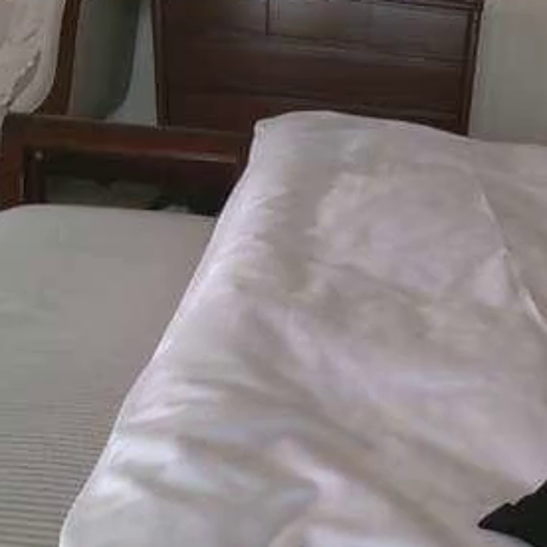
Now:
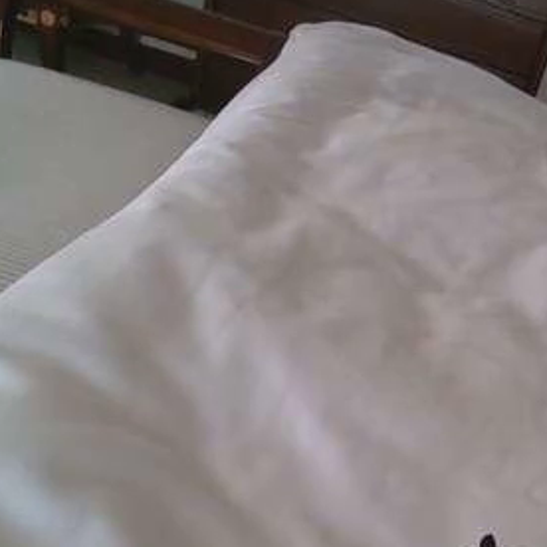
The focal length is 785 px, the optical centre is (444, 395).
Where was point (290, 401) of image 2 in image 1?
[360, 377]
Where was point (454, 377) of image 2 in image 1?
[451, 348]
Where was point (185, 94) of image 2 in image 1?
[157, 195]
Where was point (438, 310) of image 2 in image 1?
[431, 313]
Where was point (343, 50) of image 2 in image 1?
[308, 139]
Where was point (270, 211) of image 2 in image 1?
[303, 275]
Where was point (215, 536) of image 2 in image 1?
[346, 442]
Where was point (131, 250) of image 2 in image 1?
[236, 316]
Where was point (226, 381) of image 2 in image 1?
[321, 374]
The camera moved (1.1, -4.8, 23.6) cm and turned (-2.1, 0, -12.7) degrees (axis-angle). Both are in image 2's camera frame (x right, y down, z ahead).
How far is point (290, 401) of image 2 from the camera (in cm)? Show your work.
In image 1: (360, 377)
Lens distortion: small
With the camera's turn undone = (360, 377) rotated by (2.1, 0, 12.7) degrees = (369, 330)
Parallax in x = 369 - 290 = 79 px
Pixels from centre = 369 - 444 = -75 px
Depth = (focal length · move right - pixels from centre · move ahead) / parallax = (785 · 1.1 - (-75) · 23.6) / 79 = (863.5 - (-1770)) / 79 = 2633.5 / 79 = 33.3 cm
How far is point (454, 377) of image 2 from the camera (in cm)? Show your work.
In image 1: (451, 348)
Lens distortion: small
With the camera's turn undone = (451, 348) rotated by (2.1, 0, 12.7) degrees = (464, 322)
Parallax in y = 322 - 377 = -55 px
Pixels from centre = 322 - 395 = -73 px
Depth = (focal length · move down - pixels from centre · move ahead) / parallax = (785 · (-4.8) - (-73) · 23.6) / (-55) = (-3768 - (-1722.8)) / (-55) = -2045.2 / (-55) = 37.2 cm
